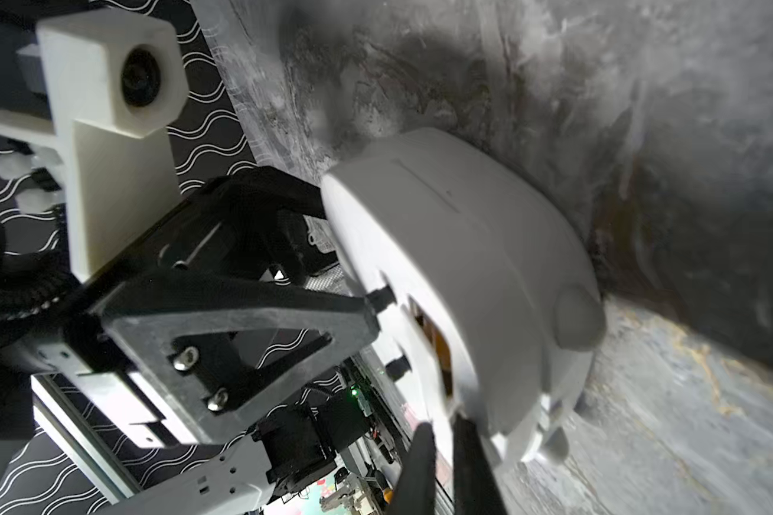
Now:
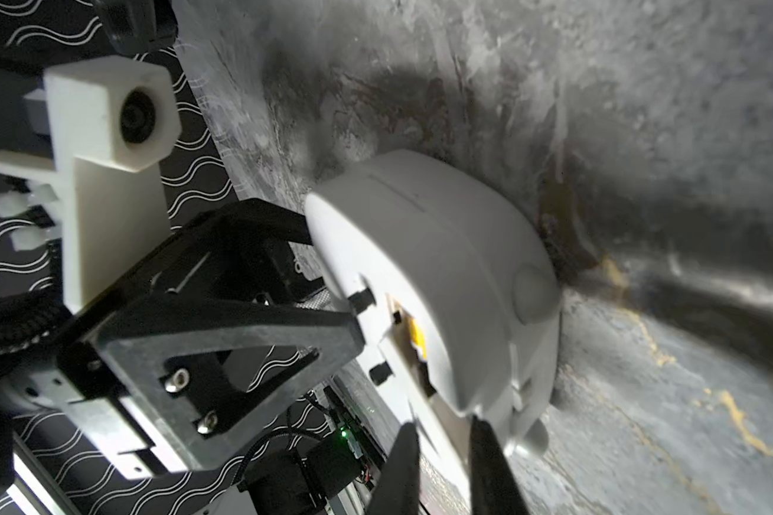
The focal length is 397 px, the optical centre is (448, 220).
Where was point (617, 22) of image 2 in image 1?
[736, 17]
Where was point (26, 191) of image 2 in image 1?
[29, 152]
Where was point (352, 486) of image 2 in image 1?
[362, 440]
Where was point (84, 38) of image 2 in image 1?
out of view
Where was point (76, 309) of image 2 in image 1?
[84, 278]
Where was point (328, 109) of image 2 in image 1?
[350, 78]
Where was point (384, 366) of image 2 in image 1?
[402, 361]
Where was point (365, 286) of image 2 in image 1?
[384, 283]
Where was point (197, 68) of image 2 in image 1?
[210, 17]
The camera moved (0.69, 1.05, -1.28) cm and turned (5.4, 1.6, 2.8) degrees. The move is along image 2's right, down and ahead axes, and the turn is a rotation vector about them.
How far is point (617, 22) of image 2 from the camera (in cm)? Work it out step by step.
Same point in image 1: (736, 17)
Lens distortion: small, but non-square pixels can throw off triangulation
Depth ~ 7.2 cm
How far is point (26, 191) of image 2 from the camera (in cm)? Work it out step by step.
Same point in image 1: (29, 152)
Lens distortion: small
Corrected for the turn = (29, 152) rotated by (-5.4, -1.6, -2.8) degrees = (7, 210)
Disparity in x = 7 - 26 = -19 px
Pixels from centre = 7 - 448 = -441 px
Depth = (focal length * move right - pixels from centre * move ahead) / disparity = (397 * 0.69 - (-441) * (-1.28)) / (-19) = (273.93 - 564.48) / (-19) = -290.55 / (-19) = 15.3 cm
